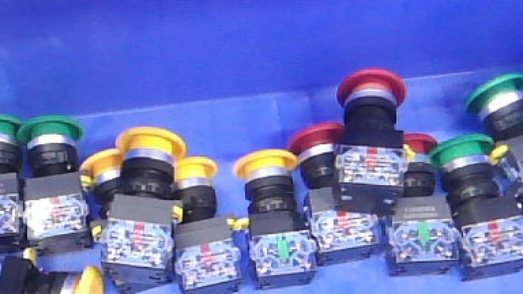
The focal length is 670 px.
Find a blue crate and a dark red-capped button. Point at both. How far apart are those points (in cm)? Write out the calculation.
Blue crate: pixel (214, 27), depth ≈ 37.0 cm
Dark red-capped button: pixel (328, 131), depth ≈ 38.5 cm
Offset in the image plane ≈ 8.6 cm
Depth offset = 38.5 - 37.0 = 1.5 cm
Total distance = √(offset in the image plane² + depth offset²) = √(8.6² + 1.5²) = 8.7 cm
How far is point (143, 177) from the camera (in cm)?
35.0
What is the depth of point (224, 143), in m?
0.421
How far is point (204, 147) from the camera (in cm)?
42.0
